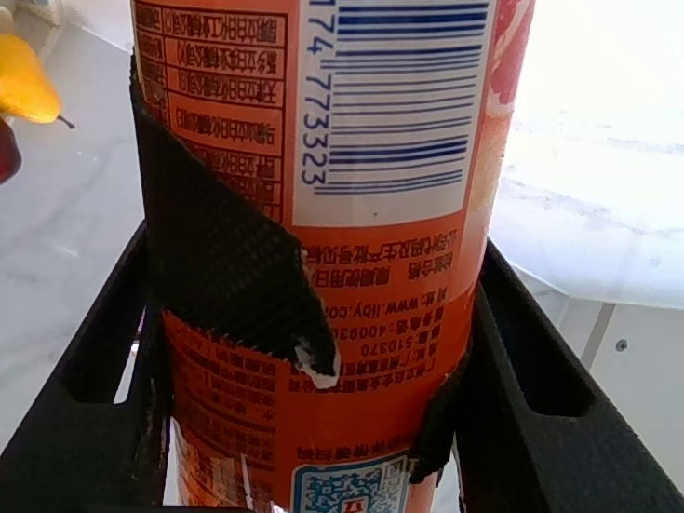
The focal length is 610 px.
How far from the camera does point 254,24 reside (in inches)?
2.71

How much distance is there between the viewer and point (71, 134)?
1.989 feet

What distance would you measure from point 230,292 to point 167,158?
20mm

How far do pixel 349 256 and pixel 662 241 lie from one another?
0.574m

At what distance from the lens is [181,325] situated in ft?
0.300

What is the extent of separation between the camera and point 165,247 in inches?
3.45

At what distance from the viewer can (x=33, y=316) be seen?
592mm

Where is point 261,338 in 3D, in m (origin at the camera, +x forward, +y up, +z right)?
(0.085, -0.012, -0.012)

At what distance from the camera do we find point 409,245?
0.083 metres

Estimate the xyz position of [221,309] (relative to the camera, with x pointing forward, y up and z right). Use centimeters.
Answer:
(8.5, -0.8, -1.7)

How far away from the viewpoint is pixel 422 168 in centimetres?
7.9

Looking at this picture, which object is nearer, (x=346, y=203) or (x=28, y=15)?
(x=346, y=203)

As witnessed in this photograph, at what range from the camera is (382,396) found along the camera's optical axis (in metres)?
0.091

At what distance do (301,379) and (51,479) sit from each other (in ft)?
0.117

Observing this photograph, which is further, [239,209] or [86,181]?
[86,181]

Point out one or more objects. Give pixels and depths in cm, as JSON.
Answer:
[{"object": "orange bottle", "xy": [338, 143], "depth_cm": 7.4}]

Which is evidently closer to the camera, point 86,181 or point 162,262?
point 162,262

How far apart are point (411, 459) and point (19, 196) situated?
1.980ft
